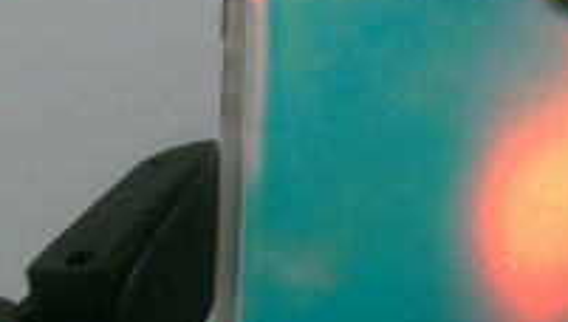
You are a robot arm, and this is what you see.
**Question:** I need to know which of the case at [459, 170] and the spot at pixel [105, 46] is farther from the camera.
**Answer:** The spot at pixel [105, 46] is farther.

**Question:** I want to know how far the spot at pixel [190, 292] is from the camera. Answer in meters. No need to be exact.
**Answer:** Maybe 0.08 m.

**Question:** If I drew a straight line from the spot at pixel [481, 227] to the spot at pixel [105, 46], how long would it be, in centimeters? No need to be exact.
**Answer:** It's about 25 cm.

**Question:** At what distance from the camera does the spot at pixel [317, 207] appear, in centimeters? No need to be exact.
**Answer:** Looks like 9 cm.

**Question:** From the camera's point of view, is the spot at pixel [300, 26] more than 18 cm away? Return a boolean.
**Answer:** false

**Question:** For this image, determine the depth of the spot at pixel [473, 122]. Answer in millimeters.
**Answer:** It's roughly 83 mm from the lens.

